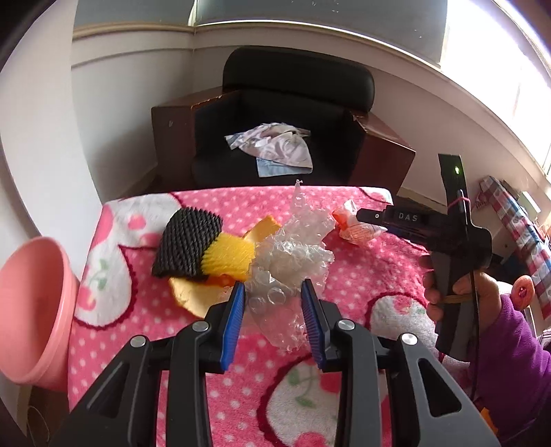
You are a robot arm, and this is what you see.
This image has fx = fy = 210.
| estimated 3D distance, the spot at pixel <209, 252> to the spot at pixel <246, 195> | 13 cm |
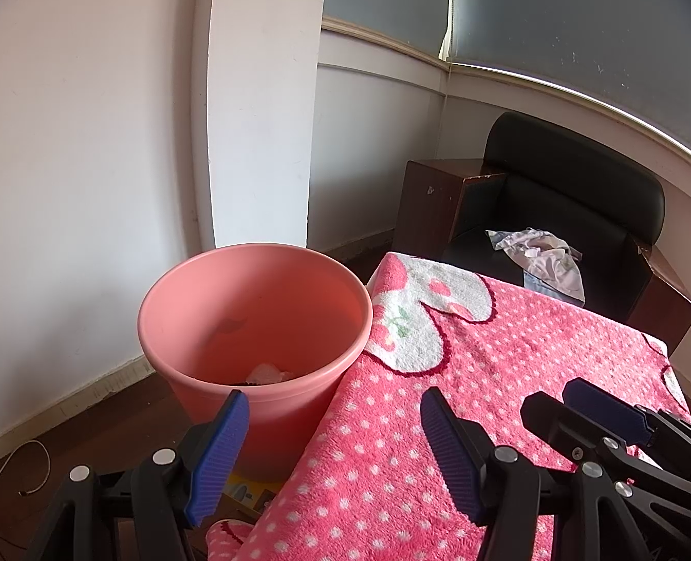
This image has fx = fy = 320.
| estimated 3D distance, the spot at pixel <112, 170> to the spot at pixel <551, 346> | 83 cm |
